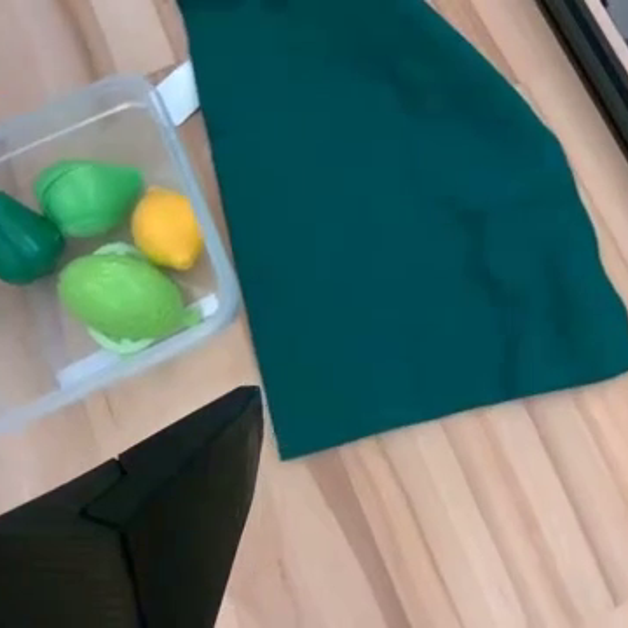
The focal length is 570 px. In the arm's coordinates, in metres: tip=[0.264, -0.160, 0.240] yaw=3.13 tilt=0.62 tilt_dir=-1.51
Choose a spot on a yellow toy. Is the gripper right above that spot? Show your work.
Yellow toy: at (164, 220)
Going straight down, the gripper lands at: (432, 453)
Offset right in the picture ≈ -0.159 m
Offset up in the picture ≈ 0.133 m
Picture right, in the arm's axes = (cos(yaw), sin(yaw)) = (cos(3.13), sin(3.13)) = (-1.000, 0.012)
Picture up, in the arm's axes = (-sin(yaw), cos(yaw)) = (-0.012, -1.000)
Move = offset right * picture right + offset up * picture up = -0.159 * (-1.000, 0.012) + 0.133 * (-0.012, -1.000) = (0.157, -0.135) m
Target = tip + move = (0.264, -0.160) + (0.157, -0.135) = (0.421, -0.295) m
Distance to move = sqrt(0.157^2 + (-0.135)^2) = 0.207 m
Lined up (within 0.02 m)? 0.207 >= 0.02, so no
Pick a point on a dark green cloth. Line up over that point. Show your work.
Dark green cloth: at (431, 304)
Going straight down, the gripper lands at: (432, 453)
Offset right in the picture ≈ 0.000 m
Offset up in the picture ≈ 0.092 m
Picture right, in the arm's axes = (cos(yaw), sin(yaw)) = (cos(3.13), sin(3.13)) = (-1.000, 0.012)
Picture up, in the arm's axes = (-sin(yaw), cos(yaw)) = (-0.012, -1.000)
Move = offset right * picture right + offset up * picture up = 0.000 * (-1.000, 0.012) + 0.092 * (-0.012, -1.000) = (-0.001, -0.092) m
Target = tip + move = (0.264, -0.160) + (-0.001, -0.092) = (0.263, -0.252) m
Distance to move = sqrt((-0.001)^2 + (-0.092)^2) = 0.092 m
Lined up to begin with (within 0.02 m)? 0.092 >= 0.02, so no
